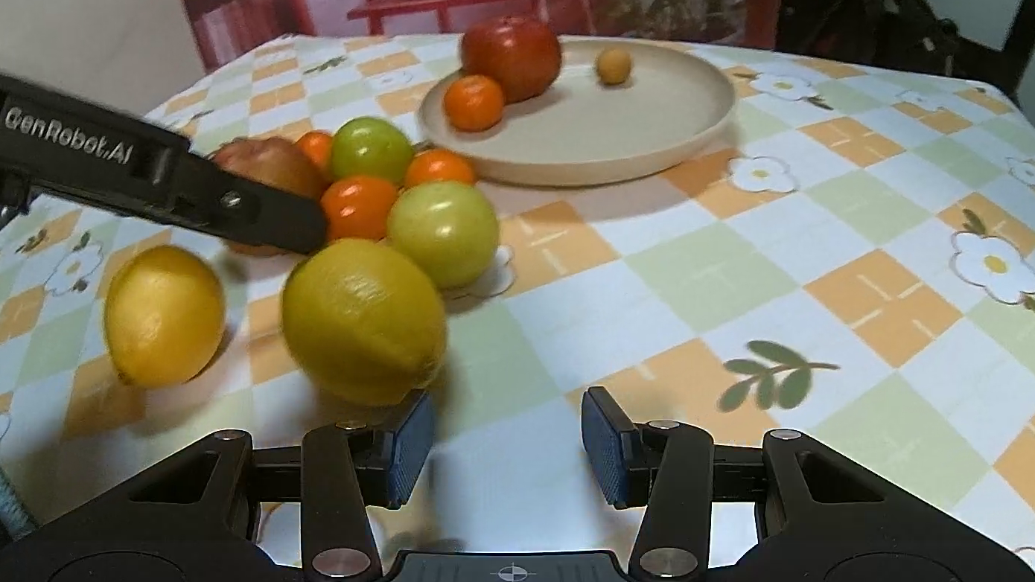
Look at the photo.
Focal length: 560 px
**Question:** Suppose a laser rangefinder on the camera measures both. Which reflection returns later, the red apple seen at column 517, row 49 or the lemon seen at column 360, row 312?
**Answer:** the red apple

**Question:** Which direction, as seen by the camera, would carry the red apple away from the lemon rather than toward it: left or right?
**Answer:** right

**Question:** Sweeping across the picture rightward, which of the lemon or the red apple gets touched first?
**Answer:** the lemon

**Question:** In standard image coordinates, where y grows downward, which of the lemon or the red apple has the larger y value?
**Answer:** the lemon

